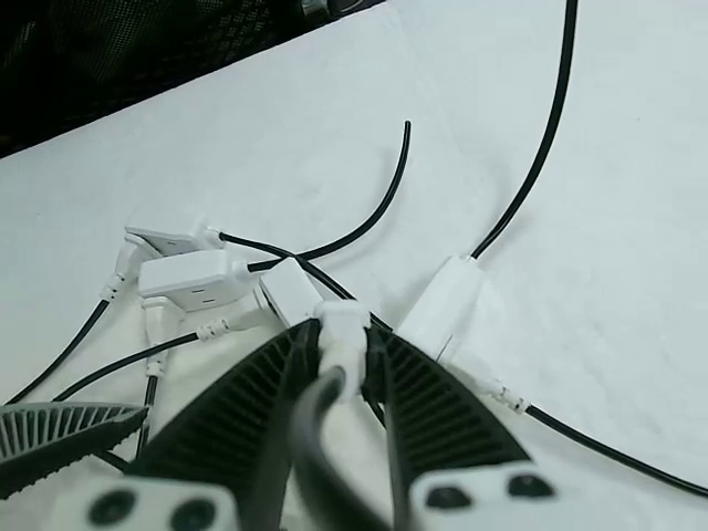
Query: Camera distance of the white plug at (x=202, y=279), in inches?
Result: 9.6
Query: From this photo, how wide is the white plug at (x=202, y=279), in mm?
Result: 30
